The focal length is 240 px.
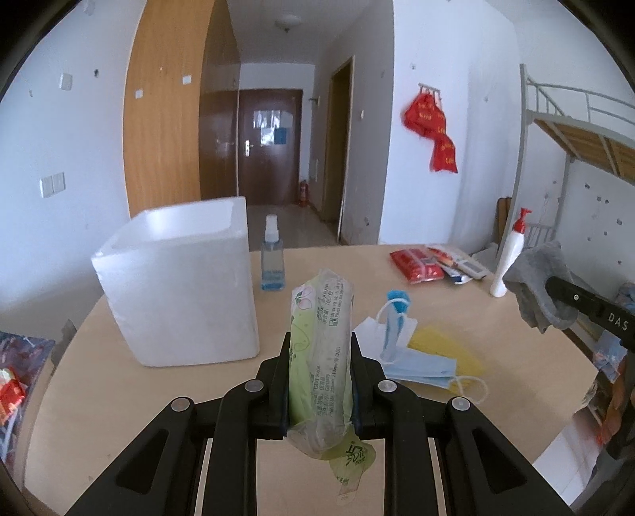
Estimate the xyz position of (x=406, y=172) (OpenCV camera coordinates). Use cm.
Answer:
(62.8, -73.6, 155.0)

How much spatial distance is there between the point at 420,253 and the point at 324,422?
49.6 centimetres

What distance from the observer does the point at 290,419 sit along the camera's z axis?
73 mm

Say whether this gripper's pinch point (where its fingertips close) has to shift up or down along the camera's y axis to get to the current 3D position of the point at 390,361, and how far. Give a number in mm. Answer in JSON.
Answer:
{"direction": "down", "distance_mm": 61}

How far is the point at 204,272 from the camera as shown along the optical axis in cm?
20.9

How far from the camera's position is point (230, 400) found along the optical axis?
68 mm

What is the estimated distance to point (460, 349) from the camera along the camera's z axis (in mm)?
273

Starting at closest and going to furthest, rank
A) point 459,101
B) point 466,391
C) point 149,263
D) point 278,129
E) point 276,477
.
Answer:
point 276,477, point 149,263, point 466,391, point 459,101, point 278,129

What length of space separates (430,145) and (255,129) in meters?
2.896

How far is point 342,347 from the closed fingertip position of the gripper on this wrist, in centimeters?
4.3

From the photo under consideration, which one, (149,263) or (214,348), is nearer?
(149,263)

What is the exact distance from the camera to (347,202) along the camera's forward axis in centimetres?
228.0

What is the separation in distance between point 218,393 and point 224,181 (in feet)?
8.395

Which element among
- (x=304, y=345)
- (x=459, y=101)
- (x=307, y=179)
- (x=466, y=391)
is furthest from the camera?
(x=307, y=179)

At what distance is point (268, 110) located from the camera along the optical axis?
10.348ft

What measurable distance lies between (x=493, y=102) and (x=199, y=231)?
2.485 meters

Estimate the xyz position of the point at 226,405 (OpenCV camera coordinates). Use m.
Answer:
(-0.029, 0.041, 0.066)

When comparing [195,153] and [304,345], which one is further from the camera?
[195,153]

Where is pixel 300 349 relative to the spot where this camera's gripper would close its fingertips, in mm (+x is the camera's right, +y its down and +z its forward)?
(-6, -8, -46)

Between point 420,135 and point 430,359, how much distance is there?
171.0 centimetres

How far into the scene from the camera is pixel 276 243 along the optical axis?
39.1 cm

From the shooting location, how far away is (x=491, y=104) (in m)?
1.331

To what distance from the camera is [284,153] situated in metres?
3.579

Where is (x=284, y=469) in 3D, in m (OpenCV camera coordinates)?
(-0.030, 0.172, 0.166)

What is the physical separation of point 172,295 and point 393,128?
5.487 feet

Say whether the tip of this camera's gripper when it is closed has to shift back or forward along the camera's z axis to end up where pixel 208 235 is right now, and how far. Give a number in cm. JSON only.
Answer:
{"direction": "forward", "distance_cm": 7.2}

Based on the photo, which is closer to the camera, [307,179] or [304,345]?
[304,345]
